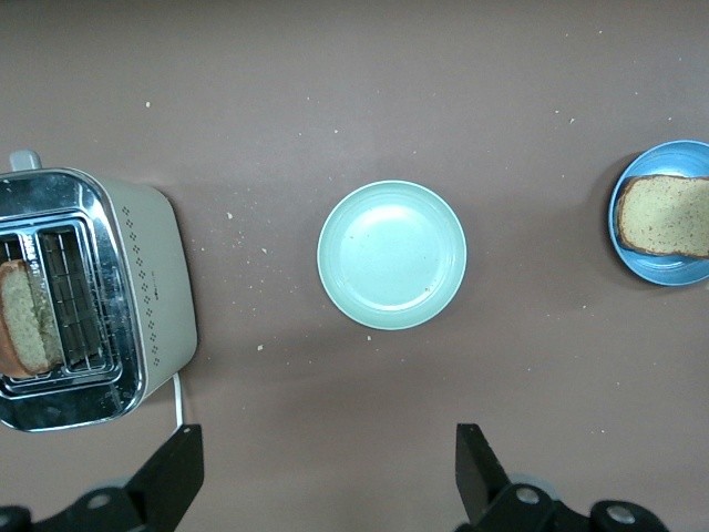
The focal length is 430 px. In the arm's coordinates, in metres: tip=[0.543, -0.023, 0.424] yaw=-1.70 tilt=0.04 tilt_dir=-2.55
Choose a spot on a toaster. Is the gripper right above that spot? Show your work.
Toaster: pixel (96, 241)
Spot straight below the gripper: (342, 279)
Error right in the picture ≈ -0.224 m
Error up in the picture ≈ 0.066 m
Picture right, in the arm's axes = (cos(yaw), sin(yaw)) = (cos(-1.70), sin(-1.70)) = (-0.129, -0.992)
Picture up, in the arm's axes = (-sin(yaw), cos(yaw)) = (0.992, -0.129)
Move = error right · picture right + error up · picture up = -0.224 · (-0.129, -0.992) + 0.066 · (0.992, -0.129) = (0.094, 0.214) m
Target = tip + move = (0.543, -0.023) + (0.094, 0.214) = (0.637, 0.191) m
Length of the move = √(0.094² + 0.214²) = 0.234 m
Lined up (within 0.02 m)? 0.234 ≥ 0.02, so no
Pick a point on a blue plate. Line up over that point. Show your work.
Blue plate: pixel (392, 254)
Spot straight below the gripper: (342, 279)
Error right in the picture ≈ 0.070 m
Error up in the picture ≈ 0.032 m
Picture right, in the arm's axes = (cos(yaw), sin(yaw)) = (cos(-1.70), sin(-1.70)) = (-0.129, -0.992)
Picture up, in the arm's axes = (-sin(yaw), cos(yaw)) = (0.992, -0.129)
Move = error right · picture right + error up · picture up = 0.070 · (-0.129, -0.992) + 0.032 · (0.992, -0.129) = (0.023, -0.074) m
Target = tip + move = (0.543, -0.023) + (0.023, -0.074) = (0.566, -0.097) m
Length of the move = √(0.023² + (-0.074)²) = 0.077 m
Already lined up (within 0.02 m)? 0.077 ≥ 0.02, so no
